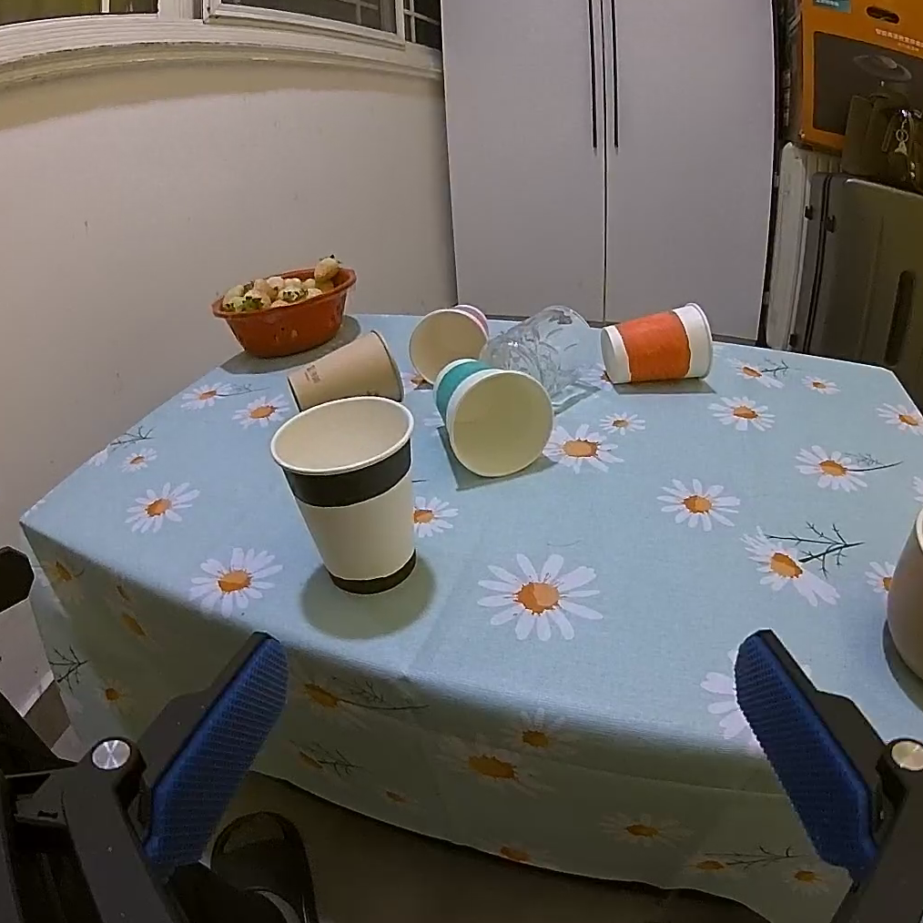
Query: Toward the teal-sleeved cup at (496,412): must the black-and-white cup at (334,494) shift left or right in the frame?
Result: Right.
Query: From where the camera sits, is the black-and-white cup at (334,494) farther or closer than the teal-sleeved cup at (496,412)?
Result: Closer.
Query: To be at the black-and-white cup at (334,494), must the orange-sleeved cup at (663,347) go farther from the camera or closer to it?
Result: Closer.
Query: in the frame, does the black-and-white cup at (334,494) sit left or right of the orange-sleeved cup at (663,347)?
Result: Left.
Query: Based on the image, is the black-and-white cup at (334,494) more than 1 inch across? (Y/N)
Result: Y.
